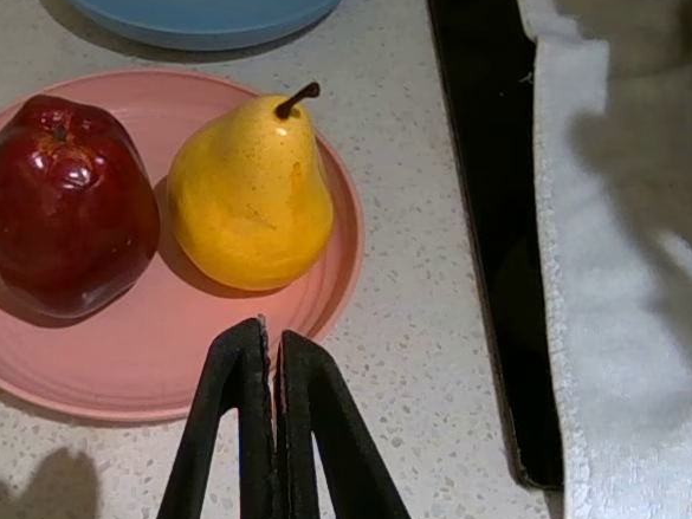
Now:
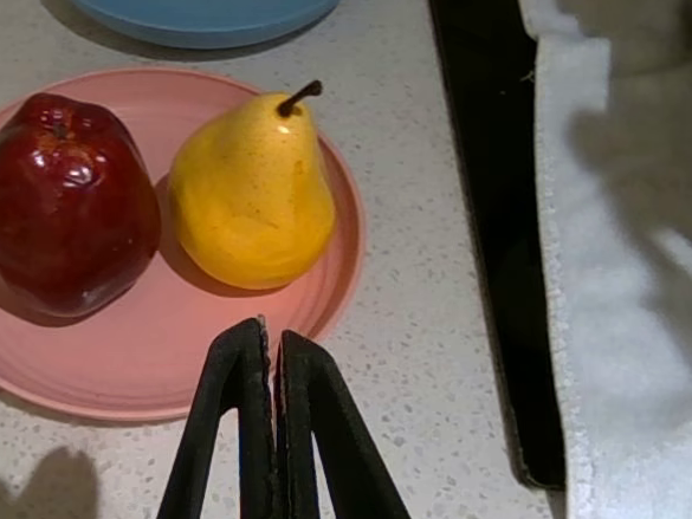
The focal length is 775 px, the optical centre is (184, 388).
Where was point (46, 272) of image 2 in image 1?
[46, 273]
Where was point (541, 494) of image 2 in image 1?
[538, 495]
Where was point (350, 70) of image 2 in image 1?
[349, 72]
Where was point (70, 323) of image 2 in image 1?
[69, 324]
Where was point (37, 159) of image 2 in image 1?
[36, 160]
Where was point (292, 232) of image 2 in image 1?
[291, 233]
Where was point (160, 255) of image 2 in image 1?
[159, 257]
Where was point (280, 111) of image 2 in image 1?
[279, 113]
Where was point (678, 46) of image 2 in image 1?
[676, 48]
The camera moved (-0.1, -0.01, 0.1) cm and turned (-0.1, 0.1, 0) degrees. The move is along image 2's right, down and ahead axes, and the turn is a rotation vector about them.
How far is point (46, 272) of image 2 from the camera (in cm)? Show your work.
In image 1: (46, 273)
Lens distortion: small
With the camera's turn undone = (46, 273) rotated by (0.1, -0.1, 0) degrees = (45, 272)
Shift in x = 45 − 46 = -1 px, too small to triangulate
Depth by eye ≈ 28.1 cm
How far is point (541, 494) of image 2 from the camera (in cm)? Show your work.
In image 1: (538, 495)
Lens distortion: small
With the camera's turn undone = (538, 495) rotated by (0.1, -0.1, 0) degrees = (536, 494)
Shift in x = 536 − 541 = -5 px, too small to triangulate
Depth by eye ≈ 30.1 cm
